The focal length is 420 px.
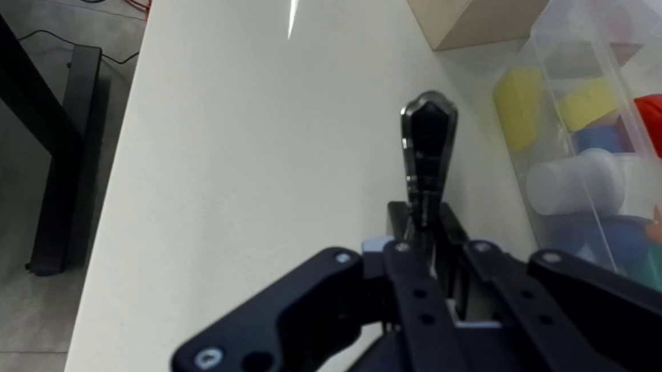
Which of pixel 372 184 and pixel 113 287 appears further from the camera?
pixel 372 184

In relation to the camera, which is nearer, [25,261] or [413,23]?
[413,23]

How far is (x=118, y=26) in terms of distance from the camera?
121.2cm

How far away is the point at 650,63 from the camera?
1.156ft

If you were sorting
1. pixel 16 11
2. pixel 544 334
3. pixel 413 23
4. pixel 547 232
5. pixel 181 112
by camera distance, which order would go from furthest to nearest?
pixel 16 11
pixel 413 23
pixel 547 232
pixel 181 112
pixel 544 334

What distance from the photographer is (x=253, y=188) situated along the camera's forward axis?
0.263m

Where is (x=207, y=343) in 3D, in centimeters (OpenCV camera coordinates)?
(-2.6, 3.3, 8.8)

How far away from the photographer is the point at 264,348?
88mm

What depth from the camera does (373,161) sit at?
0.961ft

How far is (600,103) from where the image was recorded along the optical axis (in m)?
0.234

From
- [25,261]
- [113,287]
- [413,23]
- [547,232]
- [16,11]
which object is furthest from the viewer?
[16,11]

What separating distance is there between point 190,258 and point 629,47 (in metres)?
0.368

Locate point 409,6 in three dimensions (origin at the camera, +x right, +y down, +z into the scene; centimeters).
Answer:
(6.7, -15.4, 35.4)

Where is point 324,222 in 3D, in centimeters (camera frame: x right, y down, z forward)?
(-0.4, 2.4, 26.8)

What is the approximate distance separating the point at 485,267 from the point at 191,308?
172mm

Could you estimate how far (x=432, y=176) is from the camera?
166 mm

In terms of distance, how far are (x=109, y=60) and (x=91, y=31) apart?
10.3 cm

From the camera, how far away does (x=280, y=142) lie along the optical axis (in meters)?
0.279

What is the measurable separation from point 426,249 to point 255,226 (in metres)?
0.125

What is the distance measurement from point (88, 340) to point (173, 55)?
0.178 metres

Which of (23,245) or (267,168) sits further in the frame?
(23,245)

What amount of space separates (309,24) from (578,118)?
199mm

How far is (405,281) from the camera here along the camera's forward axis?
10.2cm
